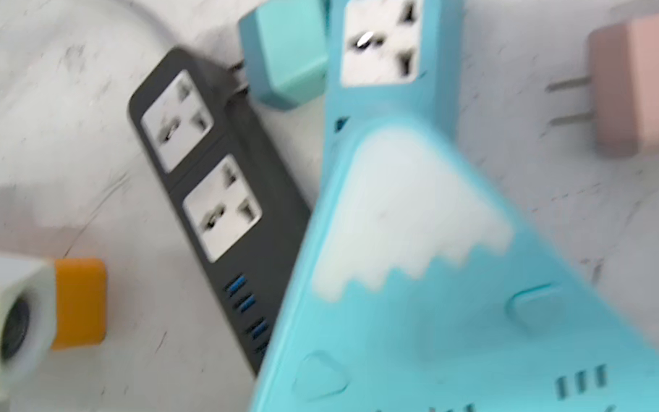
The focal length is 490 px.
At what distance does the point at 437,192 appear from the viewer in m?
0.093

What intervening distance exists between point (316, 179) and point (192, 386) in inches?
5.04

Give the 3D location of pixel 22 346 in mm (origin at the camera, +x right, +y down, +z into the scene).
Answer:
(-89, 40, 158)

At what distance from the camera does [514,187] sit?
0.196m

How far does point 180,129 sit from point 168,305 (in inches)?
3.83

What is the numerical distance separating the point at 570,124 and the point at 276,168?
0.134m

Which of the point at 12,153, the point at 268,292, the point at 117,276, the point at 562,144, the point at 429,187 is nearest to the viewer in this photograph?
the point at 429,187

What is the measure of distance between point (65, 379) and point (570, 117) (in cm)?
32.7

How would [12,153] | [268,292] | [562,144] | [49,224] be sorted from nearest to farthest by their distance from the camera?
1. [562,144]
2. [268,292]
3. [49,224]
4. [12,153]

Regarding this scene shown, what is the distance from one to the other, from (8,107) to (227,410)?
10.28 inches

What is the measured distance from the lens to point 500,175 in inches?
7.87

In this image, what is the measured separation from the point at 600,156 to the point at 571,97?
2.5 centimetres

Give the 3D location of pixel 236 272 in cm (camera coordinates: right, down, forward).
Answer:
(-4.0, 2.9, 22.9)

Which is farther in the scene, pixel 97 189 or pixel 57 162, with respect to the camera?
pixel 57 162

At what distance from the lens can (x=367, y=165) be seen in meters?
0.092

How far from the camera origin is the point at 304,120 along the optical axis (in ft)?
0.832

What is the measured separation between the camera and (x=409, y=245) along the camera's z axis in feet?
0.319

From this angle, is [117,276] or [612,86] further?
[117,276]

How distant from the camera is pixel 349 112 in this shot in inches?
8.05

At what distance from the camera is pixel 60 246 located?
0.343 metres

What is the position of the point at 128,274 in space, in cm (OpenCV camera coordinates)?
(-11.5, 3.9, 30.9)

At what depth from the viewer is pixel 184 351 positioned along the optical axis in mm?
282

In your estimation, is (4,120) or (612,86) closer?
(612,86)
